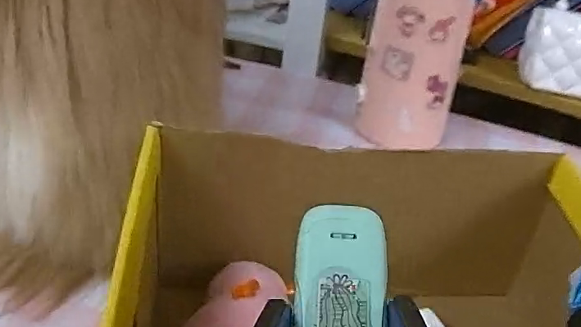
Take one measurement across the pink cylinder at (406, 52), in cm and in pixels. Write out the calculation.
Actual size: about 8.5 cm
Edges: (367, 45), (461, 62)
Size in pixels = sqrt((461 - 367)^2 + (62 - 45)^2) = 96 px
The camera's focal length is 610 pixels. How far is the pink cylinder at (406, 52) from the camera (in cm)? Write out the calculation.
Distance = focal length * actual size / size in pixels = 610 * 8.5 / 96 = 54.0 cm
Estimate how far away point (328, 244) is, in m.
0.16
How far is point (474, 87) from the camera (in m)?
0.70
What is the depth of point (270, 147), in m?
0.33
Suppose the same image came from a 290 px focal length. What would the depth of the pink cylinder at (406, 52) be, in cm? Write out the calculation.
Distance = focal length * actual size / size in pixels = 290 * 8.5 / 96 = 25.7 cm
